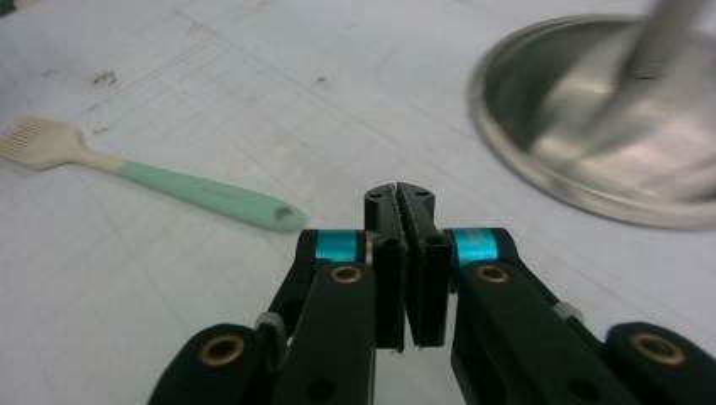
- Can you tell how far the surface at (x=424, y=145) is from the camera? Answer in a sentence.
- The estimated depth of the surface at (x=424, y=145) from the camera is 0.183 meters.
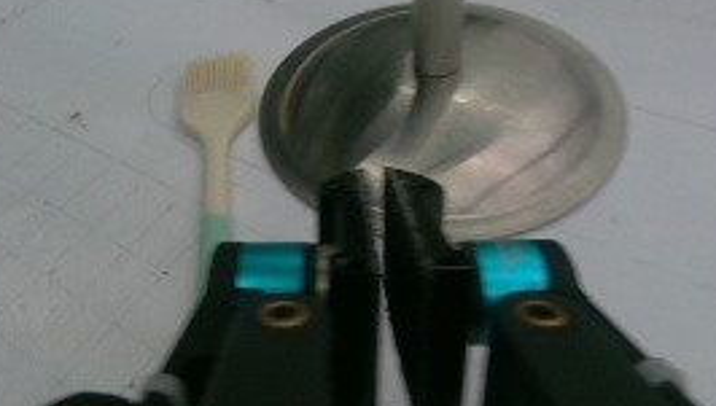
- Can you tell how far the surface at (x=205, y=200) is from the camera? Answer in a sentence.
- The estimated depth of the surface at (x=205, y=200) from the camera is 0.221 meters.
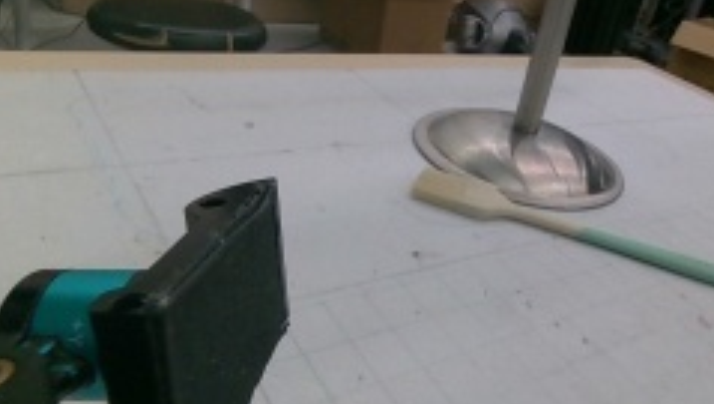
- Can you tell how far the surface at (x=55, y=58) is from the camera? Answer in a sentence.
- The estimated depth of the surface at (x=55, y=58) from the camera is 0.462 meters.
